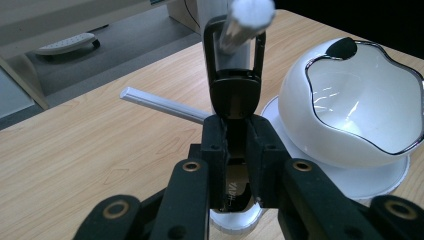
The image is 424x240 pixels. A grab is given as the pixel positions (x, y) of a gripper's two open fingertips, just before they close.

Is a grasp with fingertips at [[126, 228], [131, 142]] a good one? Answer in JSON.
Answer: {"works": false, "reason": "finger_hits_object"}

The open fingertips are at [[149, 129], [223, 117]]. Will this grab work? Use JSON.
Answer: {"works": false, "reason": "finger_hits_object"}

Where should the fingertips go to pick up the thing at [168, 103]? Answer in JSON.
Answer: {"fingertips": [[172, 99], [174, 159]]}

